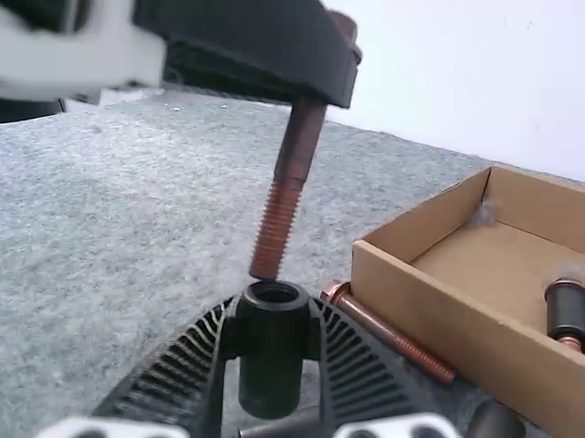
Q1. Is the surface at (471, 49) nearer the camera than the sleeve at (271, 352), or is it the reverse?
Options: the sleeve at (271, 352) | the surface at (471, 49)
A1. the sleeve at (271, 352)

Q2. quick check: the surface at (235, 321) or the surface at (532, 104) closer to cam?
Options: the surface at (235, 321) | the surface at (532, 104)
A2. the surface at (235, 321)

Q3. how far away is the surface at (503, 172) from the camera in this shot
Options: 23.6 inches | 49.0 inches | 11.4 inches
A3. 11.4 inches

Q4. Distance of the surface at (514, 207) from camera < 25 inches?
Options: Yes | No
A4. Yes

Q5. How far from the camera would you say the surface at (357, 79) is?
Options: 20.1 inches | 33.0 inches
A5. 20.1 inches

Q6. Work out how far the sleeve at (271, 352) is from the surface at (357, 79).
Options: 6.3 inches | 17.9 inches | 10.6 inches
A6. 17.9 inches

